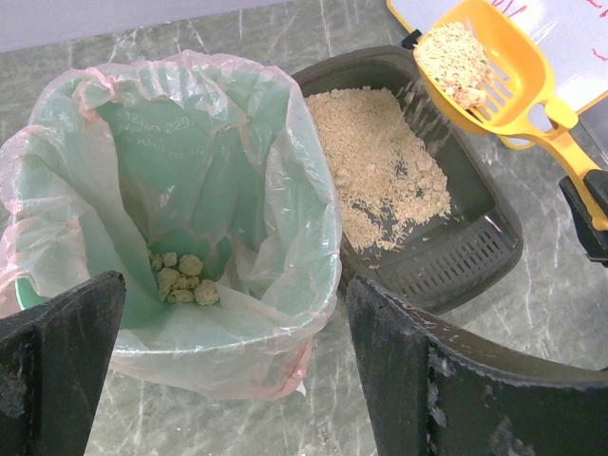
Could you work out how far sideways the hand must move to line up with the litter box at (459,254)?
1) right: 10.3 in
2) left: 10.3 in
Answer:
1)
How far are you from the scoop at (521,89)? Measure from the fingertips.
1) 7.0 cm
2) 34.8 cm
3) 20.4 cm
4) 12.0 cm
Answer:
2)
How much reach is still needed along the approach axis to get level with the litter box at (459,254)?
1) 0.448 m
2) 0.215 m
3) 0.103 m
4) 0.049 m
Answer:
2)
